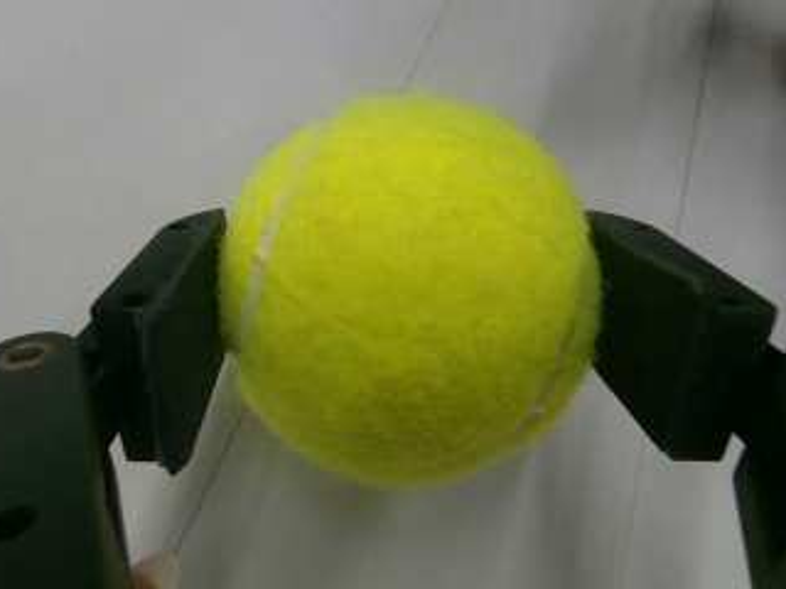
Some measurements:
Edge to edge, the tennis ball spans 6 cm.
The distance between the camera and the tennis ball comes out to 7 cm.
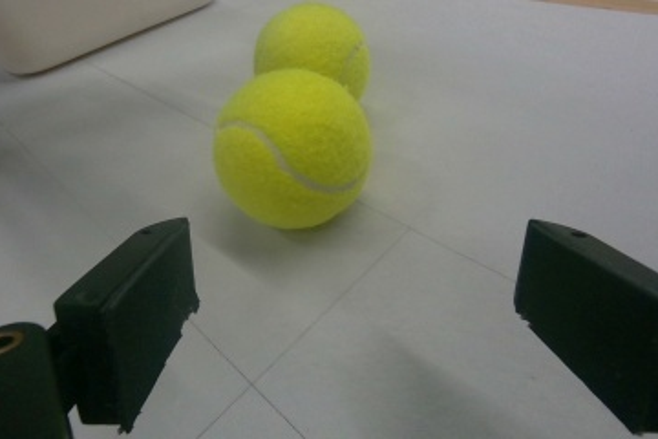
The distance between the camera and the tennis ball at (293, 145) comes out to 14 cm.
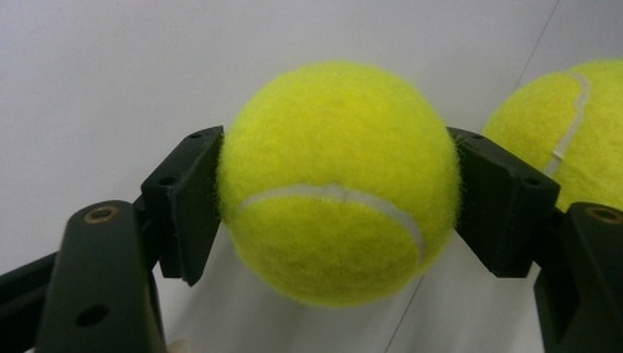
The distance between the camera and the tennis ball at (338, 165) comes out to 7 cm.
